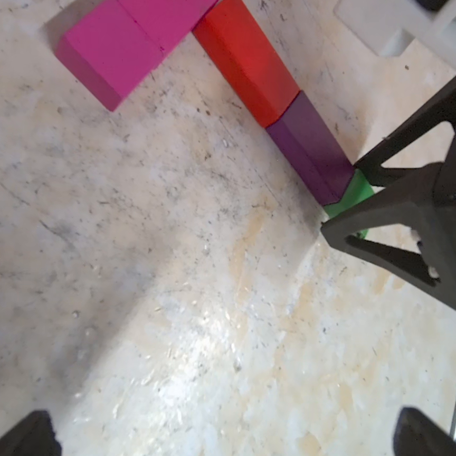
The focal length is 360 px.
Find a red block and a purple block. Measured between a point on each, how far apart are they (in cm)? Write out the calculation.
Red block: pixel (228, 33), depth ≈ 17.8 cm
Purple block: pixel (302, 136), depth ≈ 20.1 cm
Gap in the image plane ≈ 6.0 cm
Depth gap = 20.1 - 17.8 = 2.3 cm
Total distance = sqrt(gap in the image plane^2 + depth gap^2) = sqrt(6.0^2 + 2.3^2) = 6.4 cm
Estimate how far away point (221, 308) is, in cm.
17.4
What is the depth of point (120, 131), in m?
0.155
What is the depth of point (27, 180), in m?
0.133
